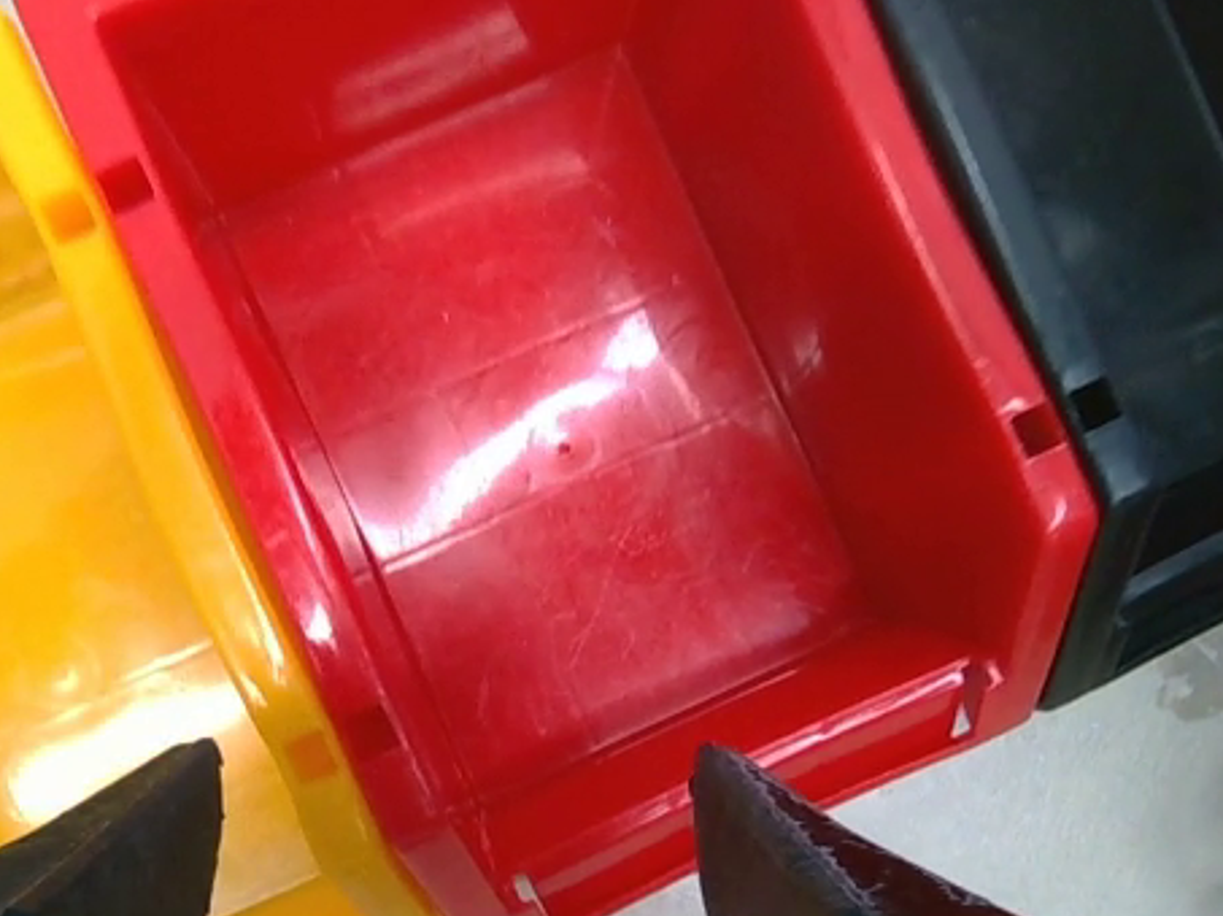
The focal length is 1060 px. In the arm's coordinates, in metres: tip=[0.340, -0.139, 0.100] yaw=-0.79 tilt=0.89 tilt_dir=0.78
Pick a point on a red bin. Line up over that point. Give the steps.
Red bin: at (630, 420)
Spot straight below the gripper: (464, 720)
Offset right in the image ≈ 0.036 m
Offset up in the image ≈ 0.068 m
Image right, in the arm's axes = (cos(yaw), sin(yaw)) = (cos(-0.79), sin(-0.79)) = (0.704, -0.710)
Image up, in the arm's axes = (-sin(yaw), cos(yaw)) = (0.710, 0.704)
Move = offset right × image right + offset up × image up = 0.036 × (0.704, -0.710) + 0.068 × (0.710, 0.704) = (0.074, 0.022) m
Goal = tip + move = (0.340, -0.139) + (0.074, 0.022) = (0.414, -0.117) m
Length of the move = √(0.074² + 0.022²) = 0.077 m
Lined up before moving (within 0.02 m)? 0.077 ≥ 0.02, so no
